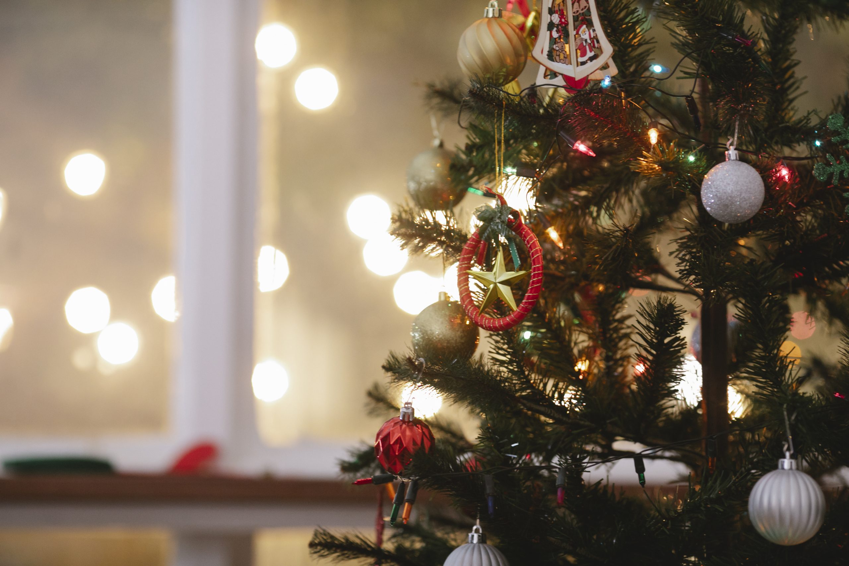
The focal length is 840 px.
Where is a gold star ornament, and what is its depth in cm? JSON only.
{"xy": [498, 283], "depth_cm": 67.2}
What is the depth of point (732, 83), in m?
0.646
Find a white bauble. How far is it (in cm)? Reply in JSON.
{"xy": [787, 505], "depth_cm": 58.0}
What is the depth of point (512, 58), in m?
0.722
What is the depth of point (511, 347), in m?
0.703
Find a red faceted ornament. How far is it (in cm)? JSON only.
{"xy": [402, 439], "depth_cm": 67.4}
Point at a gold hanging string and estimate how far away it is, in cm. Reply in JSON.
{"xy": [499, 148], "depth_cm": 78.1}
